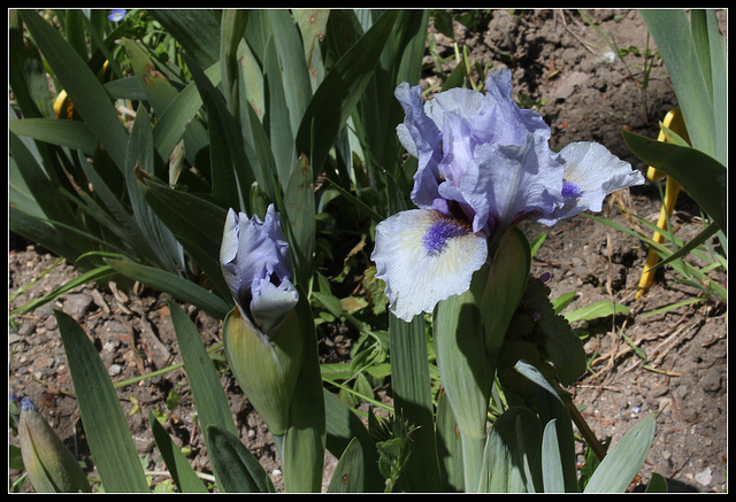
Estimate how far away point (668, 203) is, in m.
0.964
